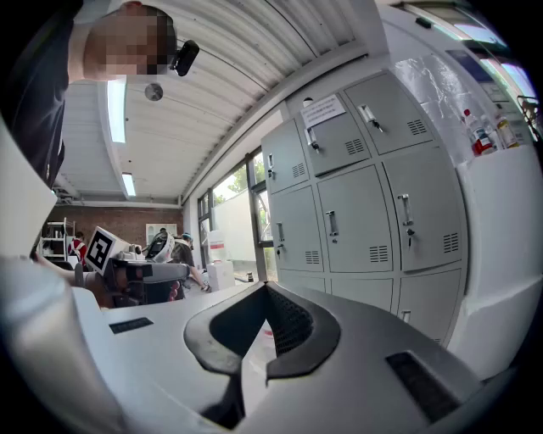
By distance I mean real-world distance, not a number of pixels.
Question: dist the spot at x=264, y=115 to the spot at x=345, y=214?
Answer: Estimated: 1.71 m.

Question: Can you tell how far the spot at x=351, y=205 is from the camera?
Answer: Its depth is about 0.47 m.

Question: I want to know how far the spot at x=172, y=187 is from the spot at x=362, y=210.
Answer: Just about 4.36 m.

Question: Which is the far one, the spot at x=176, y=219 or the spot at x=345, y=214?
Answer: It's the spot at x=176, y=219.

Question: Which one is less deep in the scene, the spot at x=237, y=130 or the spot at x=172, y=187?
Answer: The spot at x=237, y=130 is nearer.

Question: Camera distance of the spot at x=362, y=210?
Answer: 0.44 m, roughly.

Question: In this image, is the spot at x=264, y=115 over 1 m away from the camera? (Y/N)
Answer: Y

